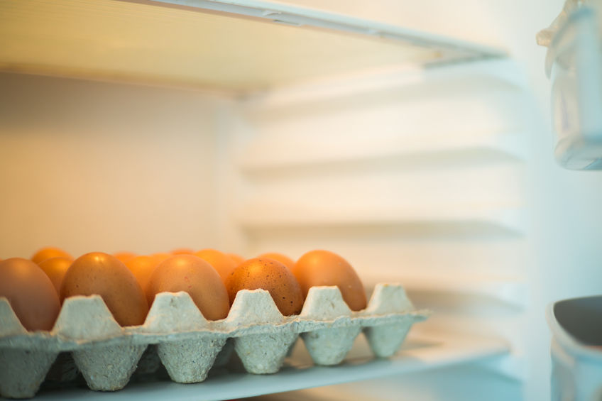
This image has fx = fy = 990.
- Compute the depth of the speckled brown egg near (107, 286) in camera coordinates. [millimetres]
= 533
